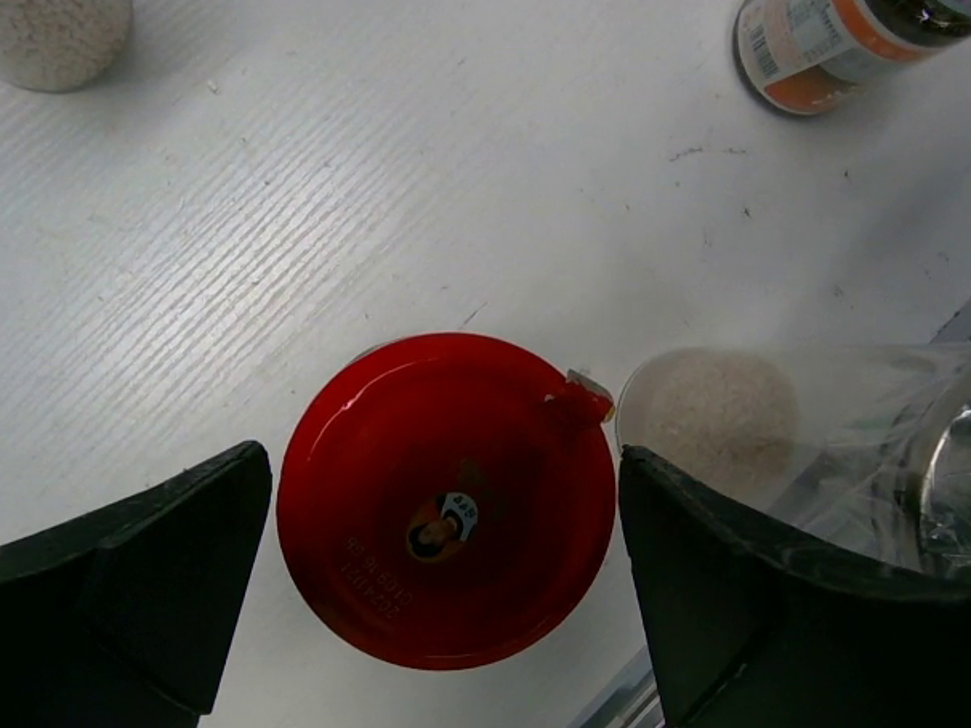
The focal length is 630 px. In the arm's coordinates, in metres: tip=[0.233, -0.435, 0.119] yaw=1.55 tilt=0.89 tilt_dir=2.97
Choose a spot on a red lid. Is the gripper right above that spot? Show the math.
Red lid: pixel (446, 501)
Where the gripper would land: (441, 458)
Offset right in the picture ≈ -0.003 m
Offset up in the picture ≈ -0.004 m
Picture right, in the arm's axes = (cos(yaw), sin(yaw)) = (cos(1.55), sin(1.55)) = (0.021, 1.000)
Picture up, in the arm's axes = (-sin(yaw), cos(yaw)) = (-1.000, 0.021)
Move = offset right × picture right + offset up × picture up = -0.003 × (0.021, 1.000) + (-0.004) × (-1.000, 0.021) = (0.004, -0.003) m
New position = tip + move = (0.233, -0.435) + (0.004, -0.003) = (0.237, -0.438) m
Length of the move = √(0.004² + (-0.003)²) = 0.005 m
Lined up (within 0.02 m)? 0.005 < 0.02, so yes
